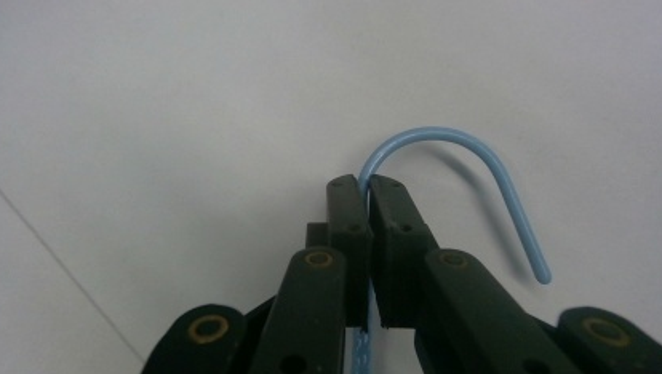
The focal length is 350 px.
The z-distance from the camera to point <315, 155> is 122 millimeters.
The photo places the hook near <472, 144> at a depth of 116 millimeters.
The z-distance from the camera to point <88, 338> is 111 millimeters.
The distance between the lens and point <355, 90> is 126 millimeters.
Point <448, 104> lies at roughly 125 millimeters from the camera.
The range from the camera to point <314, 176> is 120 millimeters.
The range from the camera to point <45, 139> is 124 millimeters.
